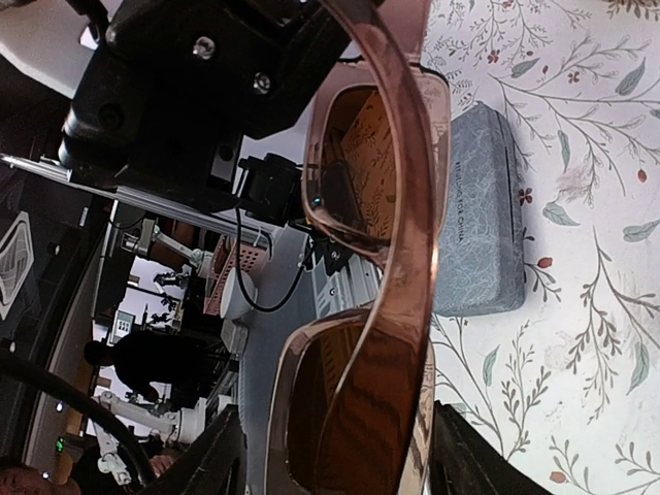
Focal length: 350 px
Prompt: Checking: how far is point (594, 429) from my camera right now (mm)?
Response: It's about 132 millimeters away.

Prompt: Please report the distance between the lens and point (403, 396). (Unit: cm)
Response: Roughly 6.8 centimeters from the viewpoint.

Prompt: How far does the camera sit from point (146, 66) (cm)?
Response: Estimated at 7.5 centimeters.

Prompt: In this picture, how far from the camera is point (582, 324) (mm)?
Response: About 162 millimeters from the camera.

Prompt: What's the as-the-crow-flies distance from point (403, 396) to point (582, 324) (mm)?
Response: About 159 millimeters.

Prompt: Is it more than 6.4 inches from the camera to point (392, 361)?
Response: no

